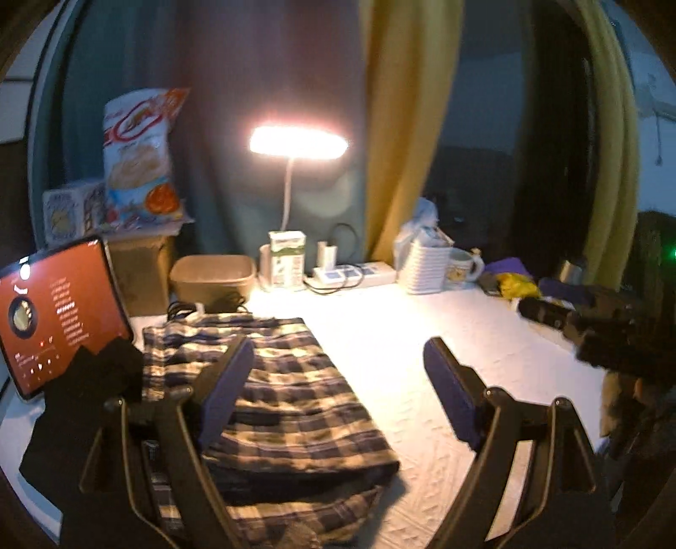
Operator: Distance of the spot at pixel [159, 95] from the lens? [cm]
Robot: ~32.5 cm
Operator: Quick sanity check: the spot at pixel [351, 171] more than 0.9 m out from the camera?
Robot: no
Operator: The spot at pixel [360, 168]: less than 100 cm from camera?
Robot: yes
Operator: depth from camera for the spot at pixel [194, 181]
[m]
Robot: ~0.441 m
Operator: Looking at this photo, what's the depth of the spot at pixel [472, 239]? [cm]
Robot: ~100.8 cm
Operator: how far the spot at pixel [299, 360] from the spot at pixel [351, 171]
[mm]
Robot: ~353 mm
